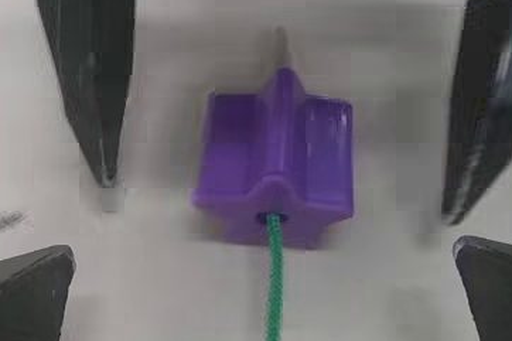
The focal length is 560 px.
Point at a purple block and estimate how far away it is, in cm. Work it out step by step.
Pixel: (279, 153)
Edges: (202, 157), (351, 157)
Apparent span = 351 − 202 = 149 px
True span ≈ 3.0 cm
Distance = focal length × true span ÷ apparent span = 560 × 3.0 ÷ 149 = 11.3 cm
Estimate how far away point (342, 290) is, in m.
0.115
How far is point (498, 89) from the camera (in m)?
0.097
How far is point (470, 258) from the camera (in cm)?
9.4
